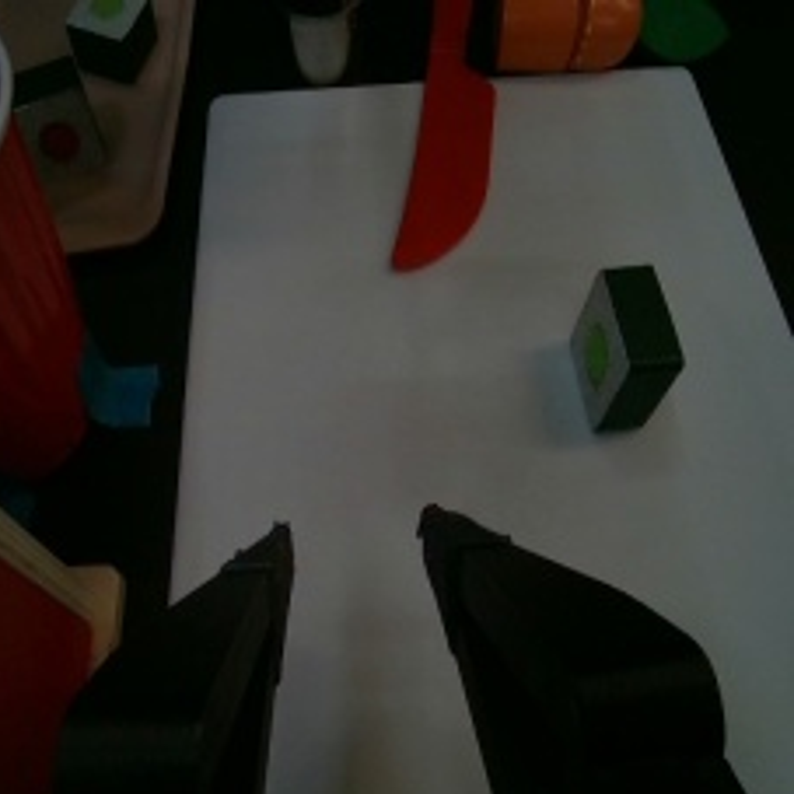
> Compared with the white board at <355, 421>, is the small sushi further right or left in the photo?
right
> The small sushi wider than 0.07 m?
no
